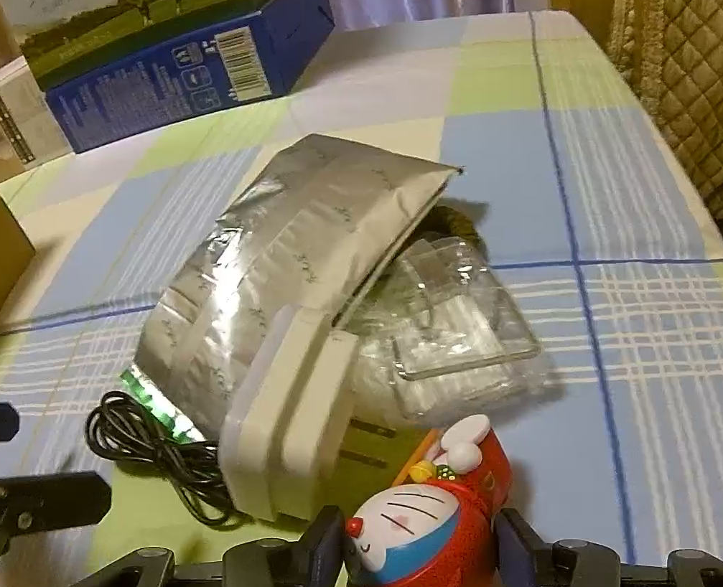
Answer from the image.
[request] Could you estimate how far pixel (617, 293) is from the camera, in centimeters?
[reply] 23.7 cm
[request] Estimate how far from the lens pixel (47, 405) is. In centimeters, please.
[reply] 27.9 cm
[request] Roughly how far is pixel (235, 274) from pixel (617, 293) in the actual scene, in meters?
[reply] 0.178 m
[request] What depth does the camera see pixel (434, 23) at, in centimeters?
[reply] 57.7 cm
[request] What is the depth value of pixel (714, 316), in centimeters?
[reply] 21.4 cm
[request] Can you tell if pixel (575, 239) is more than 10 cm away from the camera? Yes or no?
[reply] Yes
